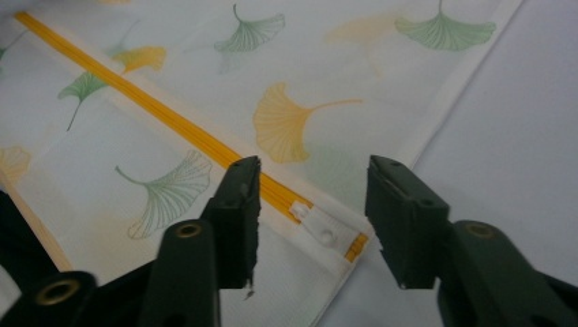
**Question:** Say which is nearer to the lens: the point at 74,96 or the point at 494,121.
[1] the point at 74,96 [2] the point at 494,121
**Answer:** [2] the point at 494,121

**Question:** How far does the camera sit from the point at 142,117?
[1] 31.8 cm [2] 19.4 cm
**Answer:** [2] 19.4 cm

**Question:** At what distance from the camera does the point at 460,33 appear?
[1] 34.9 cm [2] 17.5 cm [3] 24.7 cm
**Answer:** [2] 17.5 cm

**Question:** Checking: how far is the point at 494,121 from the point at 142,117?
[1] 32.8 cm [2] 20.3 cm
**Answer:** [2] 20.3 cm

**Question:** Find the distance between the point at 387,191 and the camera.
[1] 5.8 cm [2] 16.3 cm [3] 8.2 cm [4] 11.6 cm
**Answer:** [3] 8.2 cm

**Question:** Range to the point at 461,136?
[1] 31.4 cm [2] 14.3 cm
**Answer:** [2] 14.3 cm

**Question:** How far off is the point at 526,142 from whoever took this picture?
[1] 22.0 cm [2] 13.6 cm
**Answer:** [2] 13.6 cm

